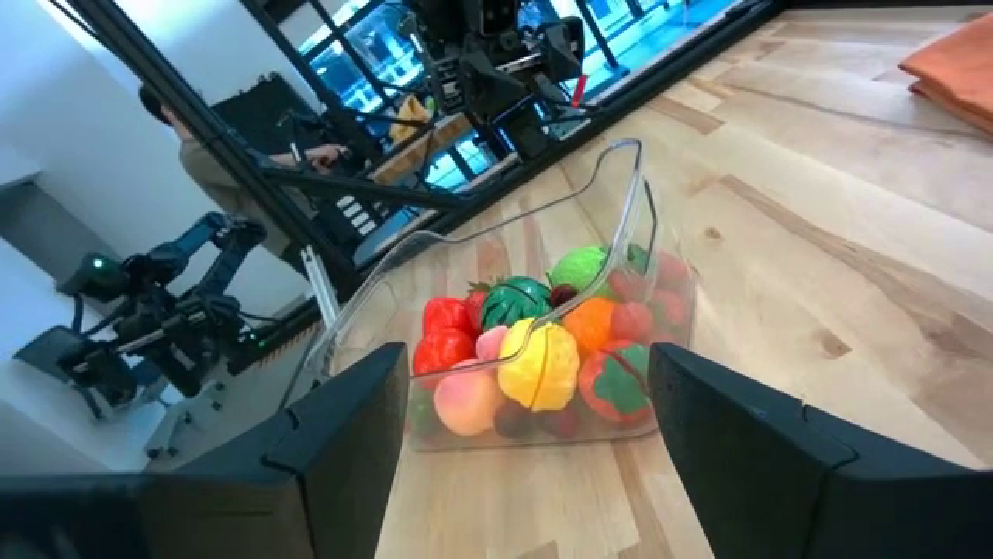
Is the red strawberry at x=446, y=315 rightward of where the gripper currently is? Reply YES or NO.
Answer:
NO
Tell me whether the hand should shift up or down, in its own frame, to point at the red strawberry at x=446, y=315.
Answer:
down
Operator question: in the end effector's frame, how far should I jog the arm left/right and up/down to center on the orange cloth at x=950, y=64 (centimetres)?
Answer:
29.1 cm to the right, then 7.2 cm up
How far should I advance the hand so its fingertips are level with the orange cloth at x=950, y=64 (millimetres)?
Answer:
approx. 267 mm
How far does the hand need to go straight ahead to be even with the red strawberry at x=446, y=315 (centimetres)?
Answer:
approx. 29.3 cm
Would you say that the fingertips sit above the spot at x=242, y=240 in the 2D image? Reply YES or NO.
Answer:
NO
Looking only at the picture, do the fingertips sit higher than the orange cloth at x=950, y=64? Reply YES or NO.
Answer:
NO
